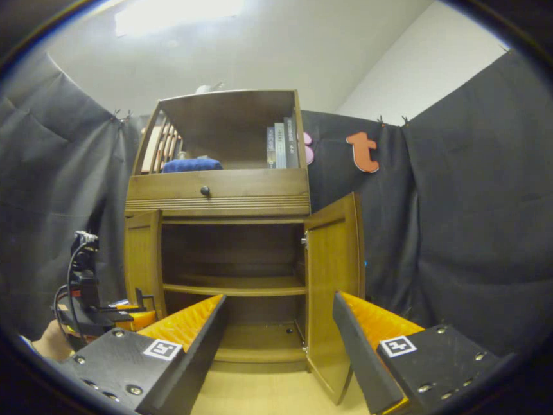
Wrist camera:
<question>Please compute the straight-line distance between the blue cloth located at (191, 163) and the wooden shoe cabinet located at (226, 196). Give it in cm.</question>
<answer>18.4 cm</answer>
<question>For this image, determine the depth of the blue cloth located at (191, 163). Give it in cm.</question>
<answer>59.6 cm</answer>
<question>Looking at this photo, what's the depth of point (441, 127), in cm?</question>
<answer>83.6 cm</answer>
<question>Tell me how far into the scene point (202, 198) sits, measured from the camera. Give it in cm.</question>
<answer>54.5 cm</answer>
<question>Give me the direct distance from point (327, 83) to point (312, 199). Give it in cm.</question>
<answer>204.6 cm</answer>
